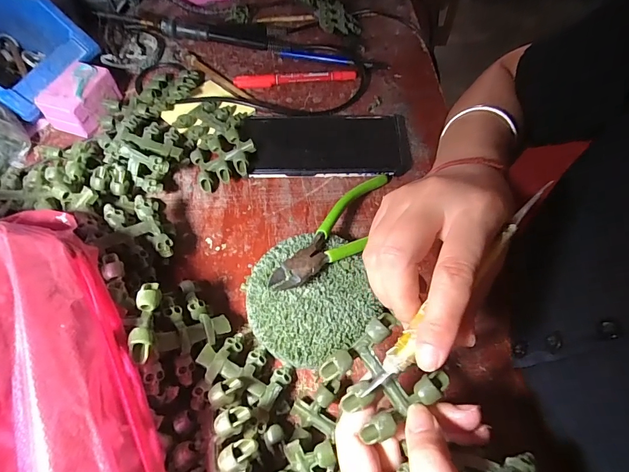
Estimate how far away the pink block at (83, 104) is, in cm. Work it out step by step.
Opposite edges: (51, 126), (111, 73)
True span ~ 8.3 cm
Apparent span = sqrt((111 - 51)**2 + (126 - 73)**2) = 80 px
Focal length ~ 370 px
Depth = focal length * true span / apparent span = 370 * 8.3 / 80 = 38.4 cm
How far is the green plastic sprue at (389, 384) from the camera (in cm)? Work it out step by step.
Opposite edges: (368, 325), (404, 419)
True span ~ 5.8 cm
Apparent span = sqrt((404 - 368)**2 + (419 - 325)**2) = 101 px
Depth = focal length * true span / apparent span = 370 * 5.8 / 101 = 21.2 cm
